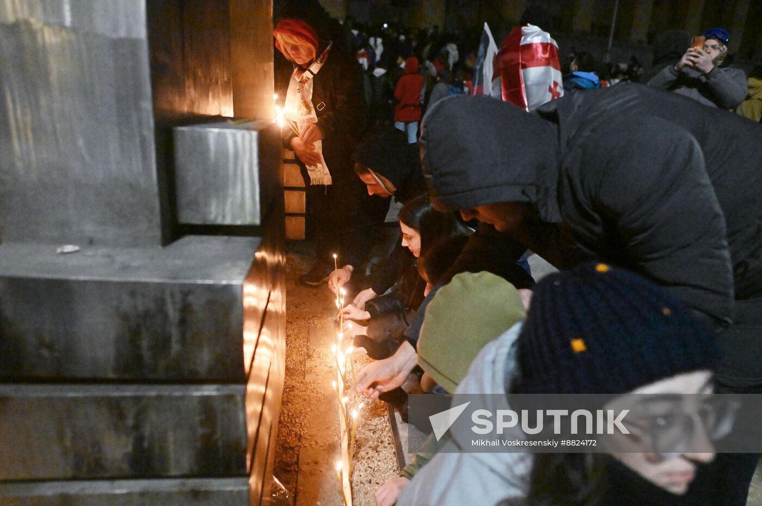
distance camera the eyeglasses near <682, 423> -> Depth: 78.2 cm.
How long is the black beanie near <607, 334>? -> Roughly 23.7 cm at its longest.
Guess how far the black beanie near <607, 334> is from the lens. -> About 75.0 cm.
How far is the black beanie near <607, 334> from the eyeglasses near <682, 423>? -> It's about 15.8 cm.
